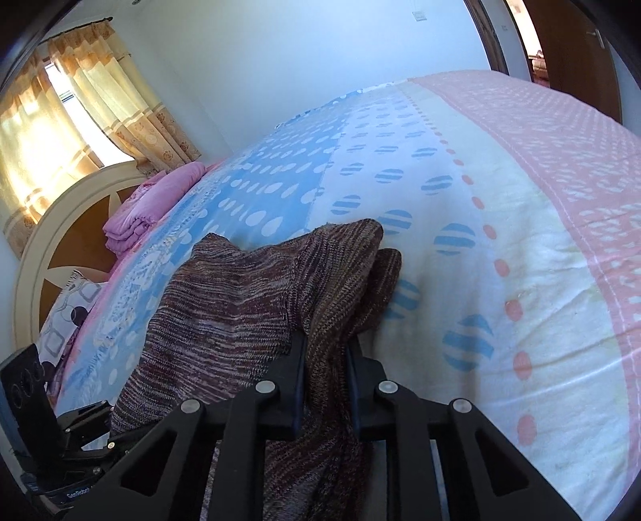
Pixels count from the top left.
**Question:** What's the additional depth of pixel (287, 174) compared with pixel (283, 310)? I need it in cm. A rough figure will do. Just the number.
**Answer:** 24

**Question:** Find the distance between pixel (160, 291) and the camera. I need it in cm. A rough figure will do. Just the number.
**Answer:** 34

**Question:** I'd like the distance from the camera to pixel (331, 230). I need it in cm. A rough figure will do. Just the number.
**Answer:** 15

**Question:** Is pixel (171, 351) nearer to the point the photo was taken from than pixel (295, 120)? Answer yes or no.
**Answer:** Yes.

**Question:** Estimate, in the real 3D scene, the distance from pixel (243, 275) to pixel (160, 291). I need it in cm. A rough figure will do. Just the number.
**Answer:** 26

